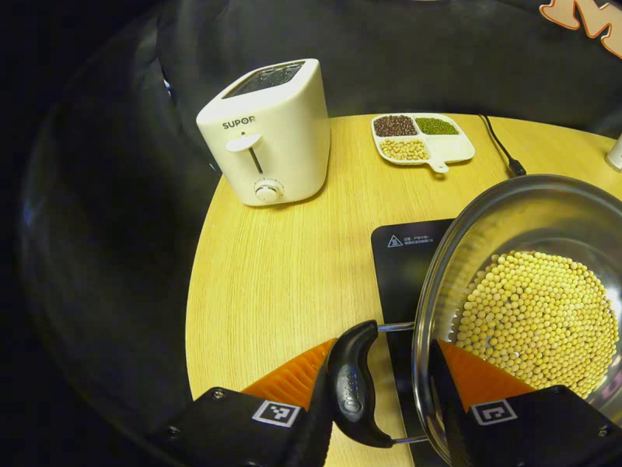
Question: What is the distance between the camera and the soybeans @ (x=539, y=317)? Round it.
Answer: about 11 centimeters

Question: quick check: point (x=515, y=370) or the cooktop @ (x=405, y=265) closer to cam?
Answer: point (x=515, y=370)

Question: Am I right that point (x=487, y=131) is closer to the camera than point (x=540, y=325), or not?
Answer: no

